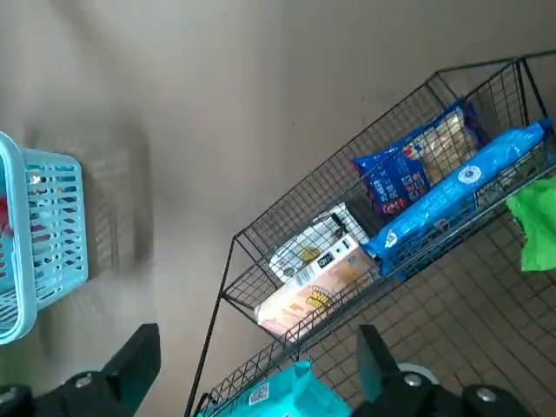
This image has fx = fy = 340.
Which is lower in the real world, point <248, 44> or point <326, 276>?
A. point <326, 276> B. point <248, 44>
B.
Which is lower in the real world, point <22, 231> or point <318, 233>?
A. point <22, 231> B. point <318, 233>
B.
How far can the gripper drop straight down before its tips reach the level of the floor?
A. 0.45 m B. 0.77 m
A.
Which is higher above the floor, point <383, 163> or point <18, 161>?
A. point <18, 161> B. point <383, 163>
A.
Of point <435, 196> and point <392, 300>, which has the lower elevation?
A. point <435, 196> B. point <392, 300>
B.
